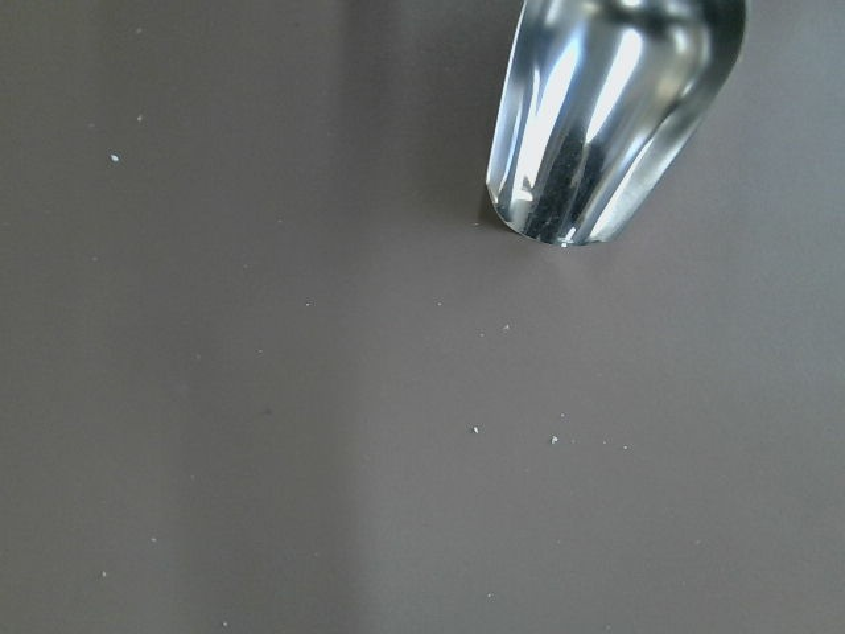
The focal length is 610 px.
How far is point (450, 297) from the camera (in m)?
0.31
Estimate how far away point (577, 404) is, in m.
0.32
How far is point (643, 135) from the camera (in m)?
0.29
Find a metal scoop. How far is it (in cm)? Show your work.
Position in the image: (614, 79)
Endpoints: (503, 93), (692, 131)
Apparent span = √((692 − 503)² + (131 − 93)²) = 193 px
True span ≈ 9.1 cm
Distance from the camera = focal length × true span ÷ apparent span = 610 × 9.1 ÷ 193 = 28.8 cm
